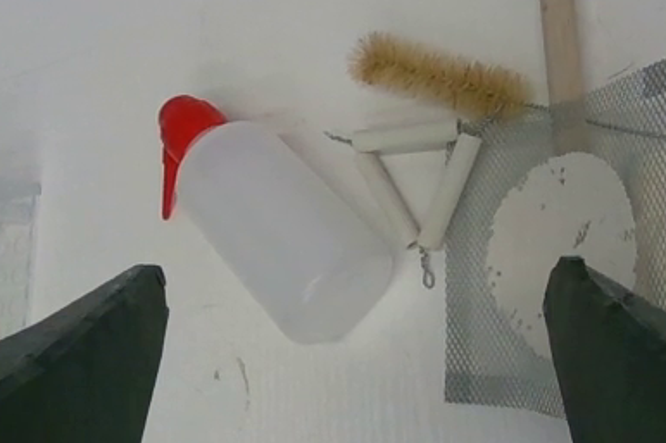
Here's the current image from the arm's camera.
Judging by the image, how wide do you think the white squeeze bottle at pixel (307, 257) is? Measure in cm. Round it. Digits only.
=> 6
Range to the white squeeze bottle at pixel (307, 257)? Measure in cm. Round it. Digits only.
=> 32
